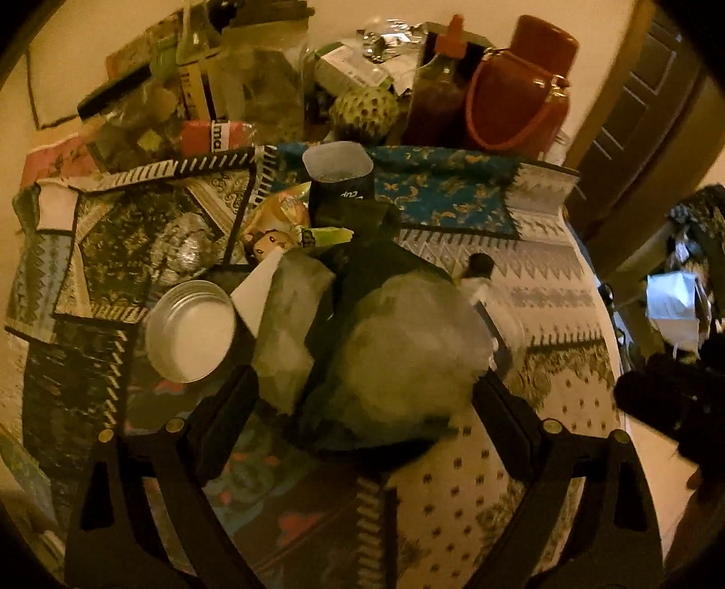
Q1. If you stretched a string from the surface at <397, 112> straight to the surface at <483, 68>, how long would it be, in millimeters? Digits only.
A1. 110

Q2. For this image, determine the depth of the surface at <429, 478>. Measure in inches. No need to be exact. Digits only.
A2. 5

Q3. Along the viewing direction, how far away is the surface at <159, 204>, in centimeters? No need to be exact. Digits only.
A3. 23

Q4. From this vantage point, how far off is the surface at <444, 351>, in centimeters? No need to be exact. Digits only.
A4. 9

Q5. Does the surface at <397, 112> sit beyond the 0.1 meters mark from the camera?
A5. yes

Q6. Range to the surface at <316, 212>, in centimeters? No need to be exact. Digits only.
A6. 19

